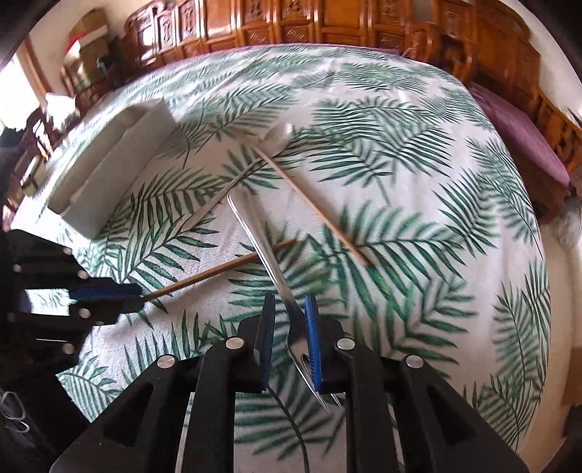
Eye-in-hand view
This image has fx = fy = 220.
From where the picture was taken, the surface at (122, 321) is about 14.2 cm away.
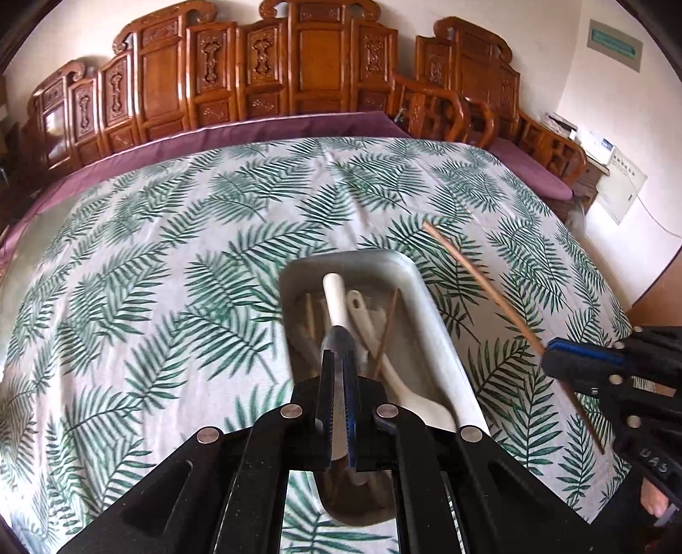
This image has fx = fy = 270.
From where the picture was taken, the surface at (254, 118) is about 98.8 cm away.
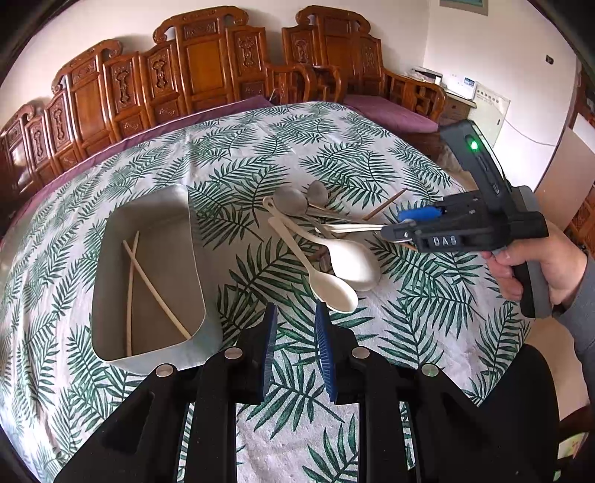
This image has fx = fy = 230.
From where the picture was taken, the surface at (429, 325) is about 20.5 cm away.
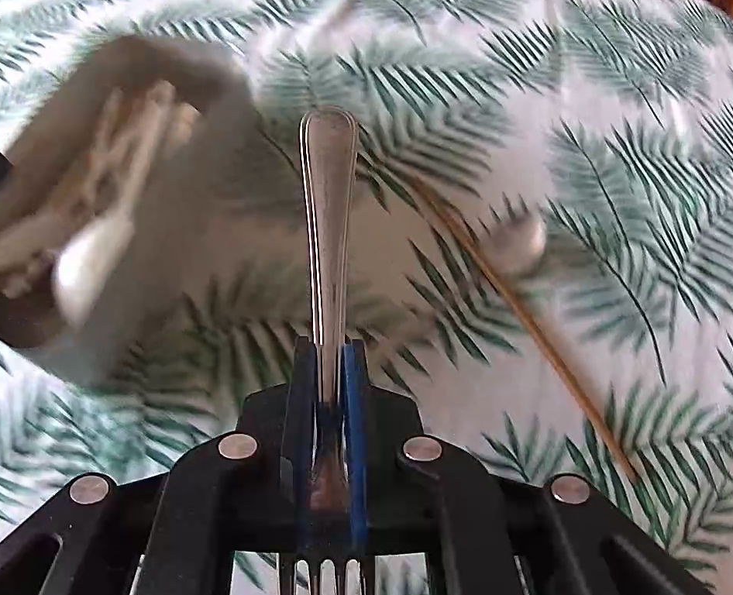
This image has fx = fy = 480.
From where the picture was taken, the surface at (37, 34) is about 34.6 cm away.
